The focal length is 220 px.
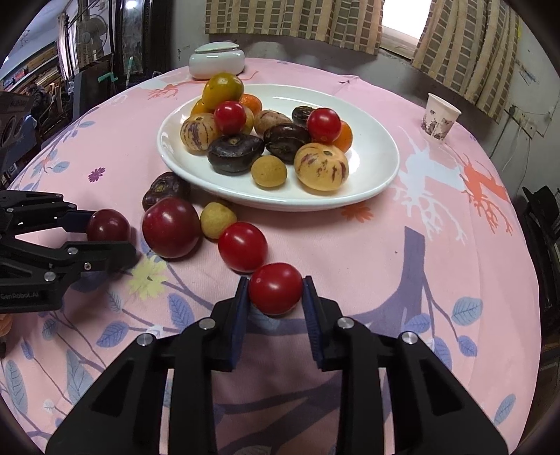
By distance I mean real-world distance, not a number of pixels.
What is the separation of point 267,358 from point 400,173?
0.237 metres

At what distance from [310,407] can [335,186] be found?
0.153 m

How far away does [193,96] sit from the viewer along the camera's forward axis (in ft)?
1.021

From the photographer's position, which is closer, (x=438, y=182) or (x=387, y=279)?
(x=387, y=279)

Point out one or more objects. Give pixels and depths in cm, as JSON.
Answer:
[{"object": "pink bench", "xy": [420, 266], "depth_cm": 14.8}, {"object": "red tomato", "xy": [275, 288], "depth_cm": 10.8}, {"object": "white plate", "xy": [378, 168], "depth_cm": 19.0}]

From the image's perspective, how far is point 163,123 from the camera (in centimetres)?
18.4

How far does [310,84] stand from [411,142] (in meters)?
0.245

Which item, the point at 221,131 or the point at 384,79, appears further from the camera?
the point at 384,79

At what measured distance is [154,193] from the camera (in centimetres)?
15.2

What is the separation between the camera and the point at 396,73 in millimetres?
675

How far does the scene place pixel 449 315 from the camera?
4.74 inches

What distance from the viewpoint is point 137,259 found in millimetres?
134

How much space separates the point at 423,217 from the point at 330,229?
10.7cm

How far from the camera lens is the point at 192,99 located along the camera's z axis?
22.7cm

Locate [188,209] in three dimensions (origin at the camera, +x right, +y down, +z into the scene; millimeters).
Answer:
(-56, -12, 129)

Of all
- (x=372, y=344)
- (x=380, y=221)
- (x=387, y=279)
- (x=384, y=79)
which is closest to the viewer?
(x=372, y=344)

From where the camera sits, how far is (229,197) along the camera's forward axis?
133 mm

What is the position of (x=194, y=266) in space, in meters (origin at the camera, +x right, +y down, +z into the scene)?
(-0.056, 0.025, 0.136)
